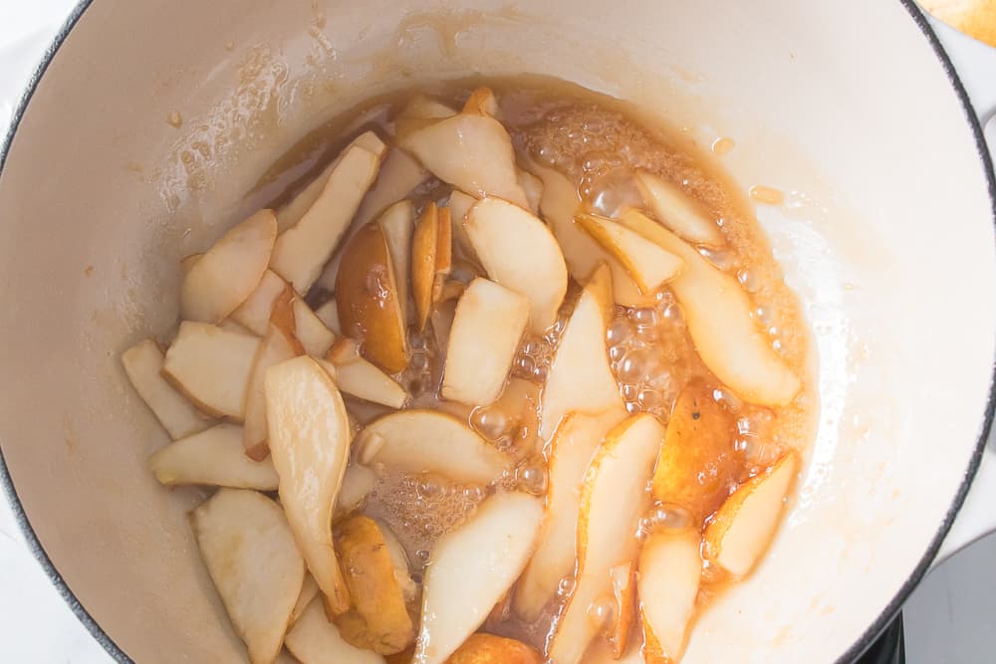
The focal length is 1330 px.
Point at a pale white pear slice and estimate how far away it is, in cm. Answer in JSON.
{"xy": [310, 463], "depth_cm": 38.6}
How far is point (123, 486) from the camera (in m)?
0.382
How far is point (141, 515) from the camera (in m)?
0.384
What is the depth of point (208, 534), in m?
0.391
